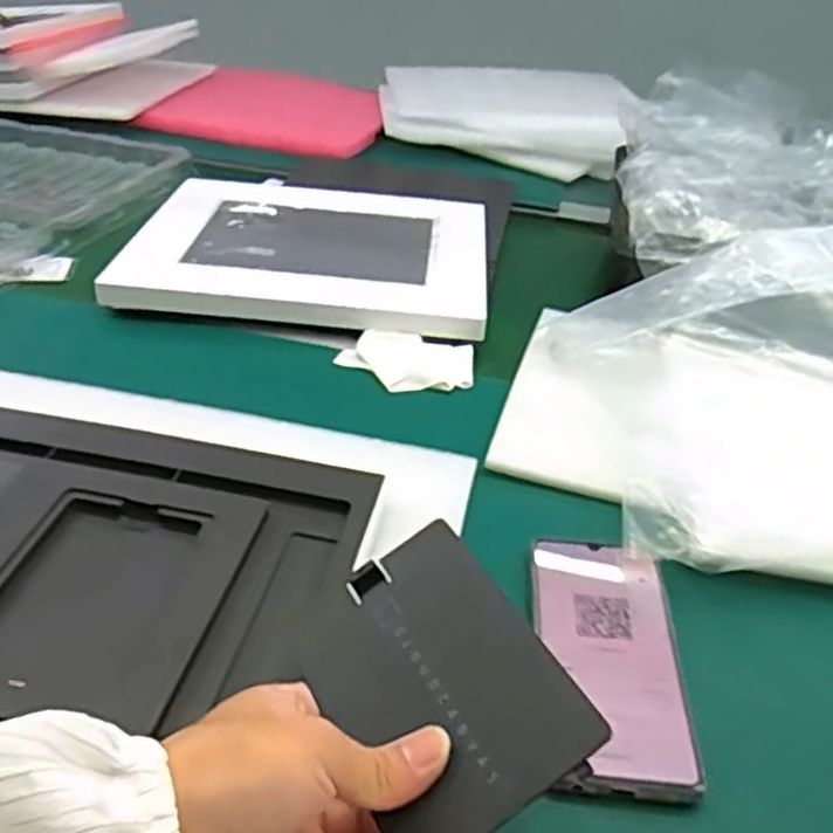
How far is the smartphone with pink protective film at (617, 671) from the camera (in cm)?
41.1
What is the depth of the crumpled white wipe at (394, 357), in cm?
62.5
